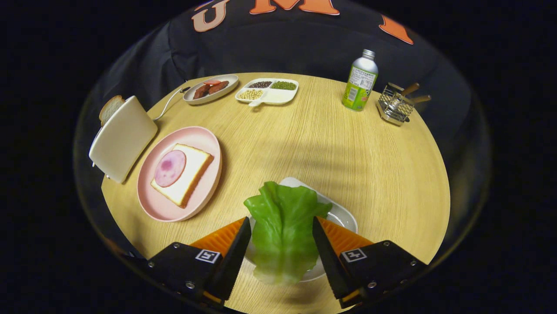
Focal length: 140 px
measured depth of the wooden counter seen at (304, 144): 25 centimetres
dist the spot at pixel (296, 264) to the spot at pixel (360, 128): 30 centimetres
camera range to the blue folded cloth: not visible
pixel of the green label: (360, 80)
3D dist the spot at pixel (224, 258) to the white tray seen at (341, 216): 15 centimetres
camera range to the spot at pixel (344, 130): 27 centimetres
